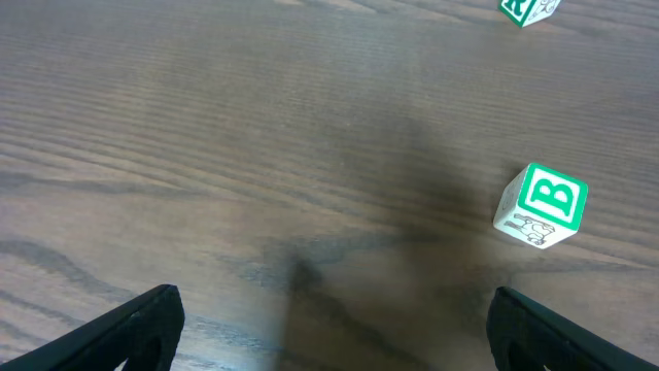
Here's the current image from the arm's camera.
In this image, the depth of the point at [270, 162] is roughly twenty-one centimetres.
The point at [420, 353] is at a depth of sixteen centimetres.
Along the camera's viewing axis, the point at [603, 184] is twenty centimetres out.
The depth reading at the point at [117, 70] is twenty-five centimetres.
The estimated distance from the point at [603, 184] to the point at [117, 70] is thirty-four centimetres.
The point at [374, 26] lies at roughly twenty-six centimetres from the camera.
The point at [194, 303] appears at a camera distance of eighteen centimetres.
